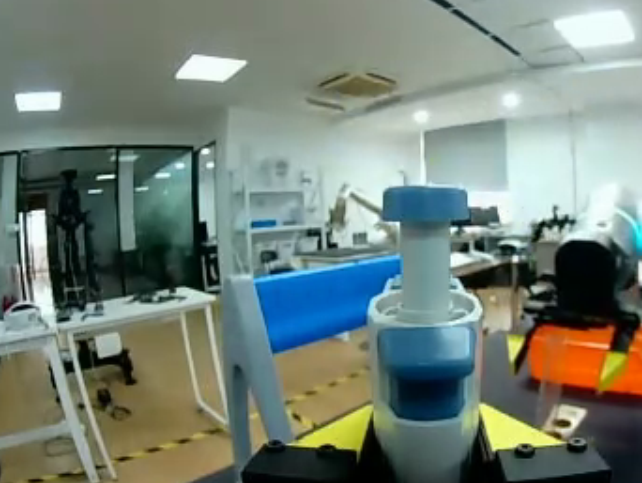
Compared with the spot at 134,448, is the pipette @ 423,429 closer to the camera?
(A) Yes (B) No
(A) Yes
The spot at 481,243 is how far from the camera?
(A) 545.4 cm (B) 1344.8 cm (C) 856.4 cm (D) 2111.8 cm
(A) 545.4 cm
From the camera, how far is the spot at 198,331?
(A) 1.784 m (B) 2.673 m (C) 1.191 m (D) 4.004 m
(D) 4.004 m
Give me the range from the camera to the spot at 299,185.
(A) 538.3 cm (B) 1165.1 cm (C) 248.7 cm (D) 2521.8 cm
(A) 538.3 cm
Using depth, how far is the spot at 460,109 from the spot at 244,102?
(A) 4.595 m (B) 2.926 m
(B) 2.926 m
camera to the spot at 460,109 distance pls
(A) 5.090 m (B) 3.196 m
(A) 5.090 m
